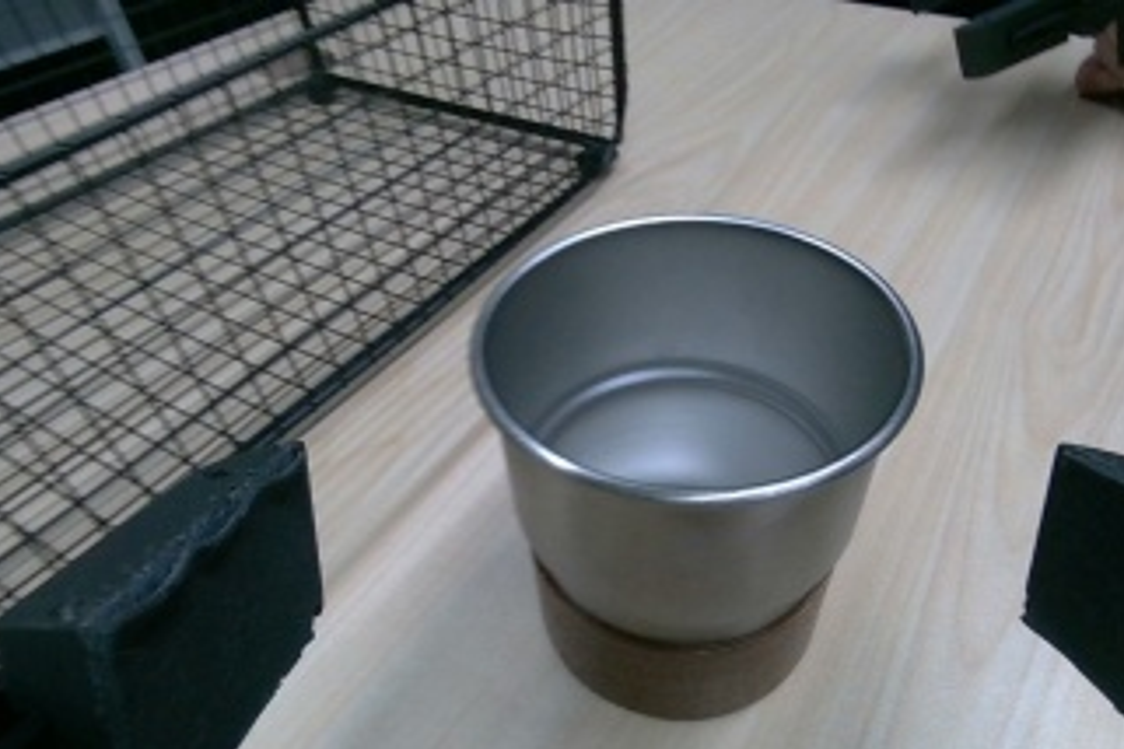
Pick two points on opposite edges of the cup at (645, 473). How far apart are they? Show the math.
Actual size: about 10.4 cm
Edge pixels: (564, 656), (759, 221)
Apparent size = sqrt((759 - 564)^2 + (656 - 221)^2) = 477 px
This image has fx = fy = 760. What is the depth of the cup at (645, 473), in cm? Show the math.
Depth = focal length * actual size / apparent size = 760 * 10.4 / 477 = 16.6 cm
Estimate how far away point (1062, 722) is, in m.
0.166
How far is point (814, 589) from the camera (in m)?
0.151
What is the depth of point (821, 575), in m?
0.140
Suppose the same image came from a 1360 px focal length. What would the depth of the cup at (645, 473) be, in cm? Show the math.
Depth = focal length * actual size / apparent size = 1360 * 10.4 / 477 = 29.7 cm
